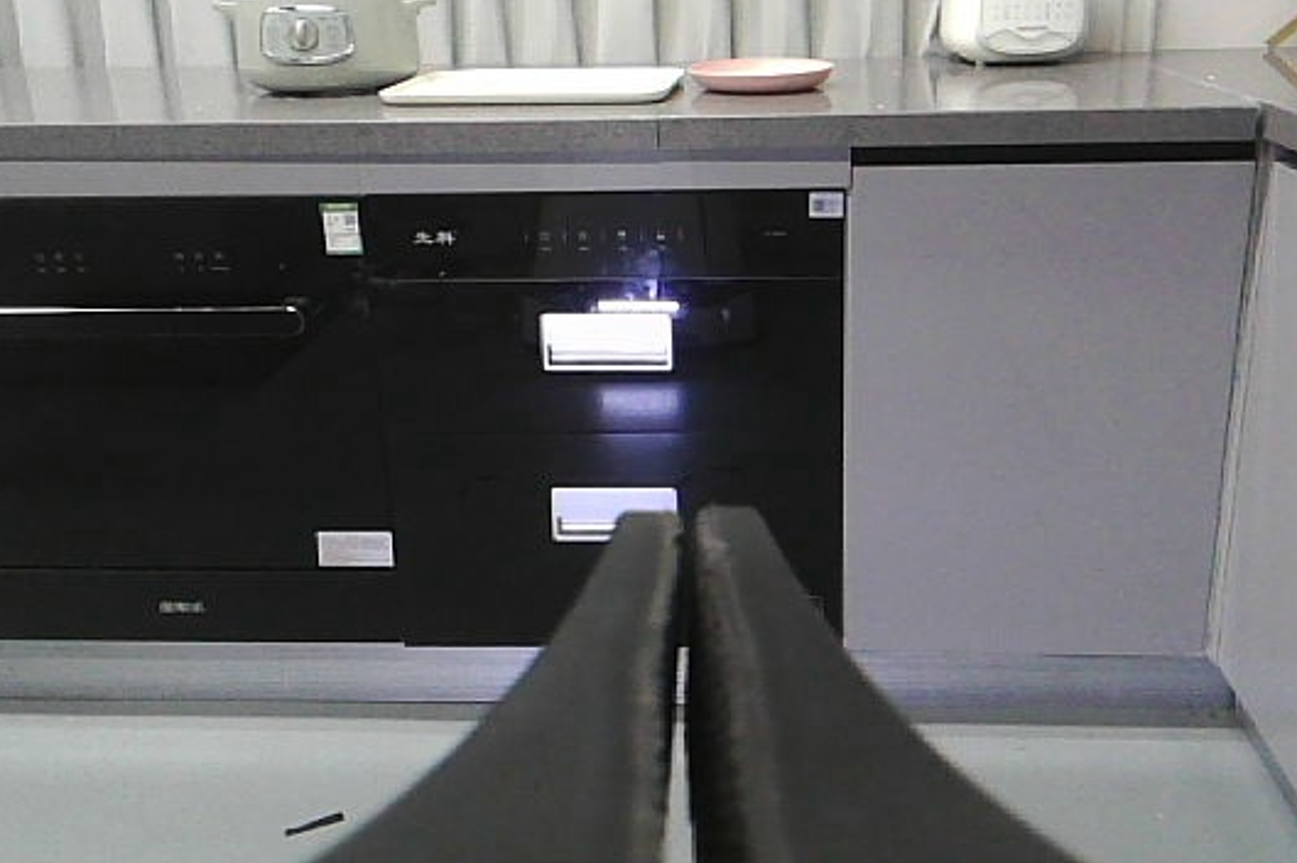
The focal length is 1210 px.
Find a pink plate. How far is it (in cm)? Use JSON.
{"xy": [753, 74], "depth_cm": 158.0}
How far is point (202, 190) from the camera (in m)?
1.488
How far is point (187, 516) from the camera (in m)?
1.626
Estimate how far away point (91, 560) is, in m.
1.655
